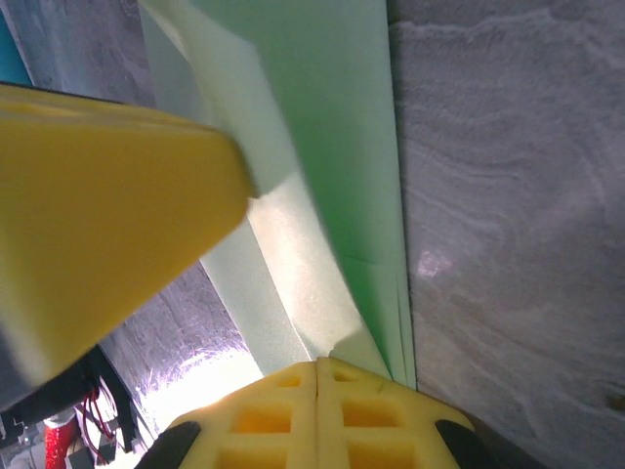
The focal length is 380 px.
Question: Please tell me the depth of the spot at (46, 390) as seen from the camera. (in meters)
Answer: 0.333m

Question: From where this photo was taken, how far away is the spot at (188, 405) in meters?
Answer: 0.189m

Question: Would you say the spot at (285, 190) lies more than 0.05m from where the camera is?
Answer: Yep

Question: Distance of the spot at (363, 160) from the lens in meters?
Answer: 0.069m

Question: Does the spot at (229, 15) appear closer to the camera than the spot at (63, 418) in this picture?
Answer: Yep

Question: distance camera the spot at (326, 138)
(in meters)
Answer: 0.073m

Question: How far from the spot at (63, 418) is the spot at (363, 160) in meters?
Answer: 0.833m

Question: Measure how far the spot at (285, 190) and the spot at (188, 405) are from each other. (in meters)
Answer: 0.152m

